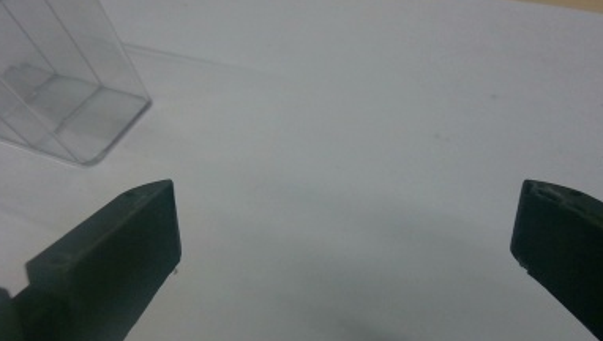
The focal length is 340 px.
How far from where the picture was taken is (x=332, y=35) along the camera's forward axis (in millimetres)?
265

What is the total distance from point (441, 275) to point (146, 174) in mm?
165

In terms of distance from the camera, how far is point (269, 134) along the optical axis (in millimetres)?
210

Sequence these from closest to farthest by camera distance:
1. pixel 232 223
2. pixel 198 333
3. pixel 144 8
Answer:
pixel 198 333, pixel 232 223, pixel 144 8

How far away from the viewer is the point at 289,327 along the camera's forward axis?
144 mm

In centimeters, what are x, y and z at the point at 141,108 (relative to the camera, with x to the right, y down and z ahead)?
(-10.6, -4.2, 23.1)

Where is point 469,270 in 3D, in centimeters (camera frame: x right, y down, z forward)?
(7.7, 4.6, 15.4)

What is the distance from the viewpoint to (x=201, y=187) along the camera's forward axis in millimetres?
190

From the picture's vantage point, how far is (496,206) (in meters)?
0.172

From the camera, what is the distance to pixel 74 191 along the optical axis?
0.635 ft

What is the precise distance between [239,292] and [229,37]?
0.663ft

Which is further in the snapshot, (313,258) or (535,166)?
(535,166)

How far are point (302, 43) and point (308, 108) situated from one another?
0.069m

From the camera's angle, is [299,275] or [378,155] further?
[378,155]

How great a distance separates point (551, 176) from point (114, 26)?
33.9 centimetres

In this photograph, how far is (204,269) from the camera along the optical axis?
16.2 cm

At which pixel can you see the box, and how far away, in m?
[52,92], 0.247 m

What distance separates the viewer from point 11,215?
187 mm
